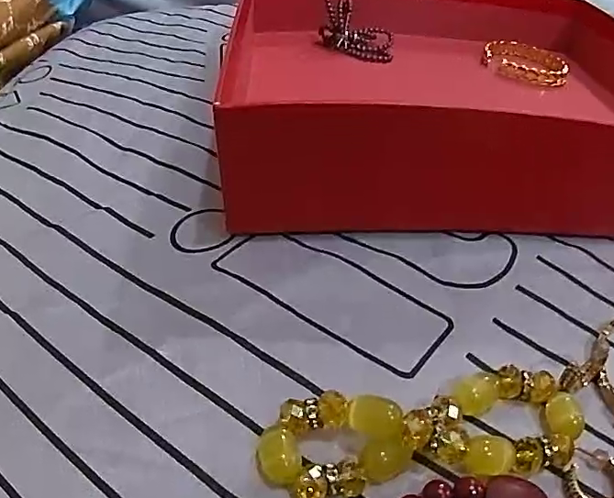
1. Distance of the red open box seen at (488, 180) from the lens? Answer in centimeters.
18.2 centimeters from the camera.
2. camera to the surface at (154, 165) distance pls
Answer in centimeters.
The surface at (154, 165) sits about 23.7 centimeters away.
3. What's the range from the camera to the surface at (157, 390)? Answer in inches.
Somewhere near 5.8 inches.
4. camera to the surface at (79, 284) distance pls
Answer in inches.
7.1 inches.
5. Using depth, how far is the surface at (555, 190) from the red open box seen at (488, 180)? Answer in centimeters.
Roughly 2.6 centimeters in a straight line.
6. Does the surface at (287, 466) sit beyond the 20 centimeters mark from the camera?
Nope.
